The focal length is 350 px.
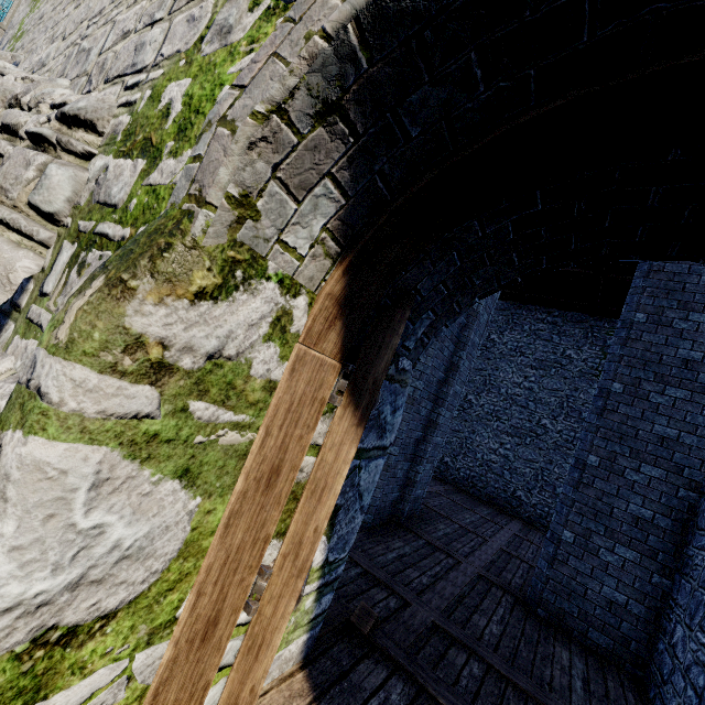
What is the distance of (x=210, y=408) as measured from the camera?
143 cm

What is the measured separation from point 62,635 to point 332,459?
4.12 ft

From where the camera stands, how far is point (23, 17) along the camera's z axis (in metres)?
8.23

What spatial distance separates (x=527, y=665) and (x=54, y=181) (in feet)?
23.9

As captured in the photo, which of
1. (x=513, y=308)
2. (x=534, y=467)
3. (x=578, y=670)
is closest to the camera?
(x=578, y=670)

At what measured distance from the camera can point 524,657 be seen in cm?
496

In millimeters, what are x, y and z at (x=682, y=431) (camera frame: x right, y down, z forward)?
(5842, 1395, 6242)

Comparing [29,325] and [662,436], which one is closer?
[29,325]

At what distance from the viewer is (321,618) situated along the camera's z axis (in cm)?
275

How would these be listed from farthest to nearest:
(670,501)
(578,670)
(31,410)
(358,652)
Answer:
(670,501) > (578,670) > (358,652) > (31,410)

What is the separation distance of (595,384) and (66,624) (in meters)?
18.7

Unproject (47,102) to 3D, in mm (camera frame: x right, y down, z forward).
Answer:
(-2580, -2114, 2986)

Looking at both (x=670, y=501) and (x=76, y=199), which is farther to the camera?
(x=670, y=501)

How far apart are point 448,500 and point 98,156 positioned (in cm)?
1401

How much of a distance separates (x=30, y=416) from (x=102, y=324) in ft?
1.13

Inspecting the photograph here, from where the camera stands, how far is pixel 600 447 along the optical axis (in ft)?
22.2

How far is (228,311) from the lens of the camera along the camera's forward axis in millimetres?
1378

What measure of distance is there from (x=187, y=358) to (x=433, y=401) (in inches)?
305

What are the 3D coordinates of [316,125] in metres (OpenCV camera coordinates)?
(-0.13, -0.82, 1.27)

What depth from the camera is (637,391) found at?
6.72 metres

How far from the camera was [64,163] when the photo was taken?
227 centimetres

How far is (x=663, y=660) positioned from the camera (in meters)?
5.14
